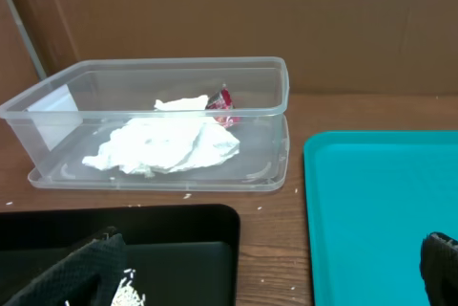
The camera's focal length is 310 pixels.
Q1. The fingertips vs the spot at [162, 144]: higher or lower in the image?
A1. lower

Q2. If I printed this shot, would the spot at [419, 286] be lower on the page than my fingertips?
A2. yes

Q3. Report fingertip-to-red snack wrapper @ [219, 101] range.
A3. 40.3 centimetres

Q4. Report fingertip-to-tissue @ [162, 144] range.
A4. 33.1 centimetres

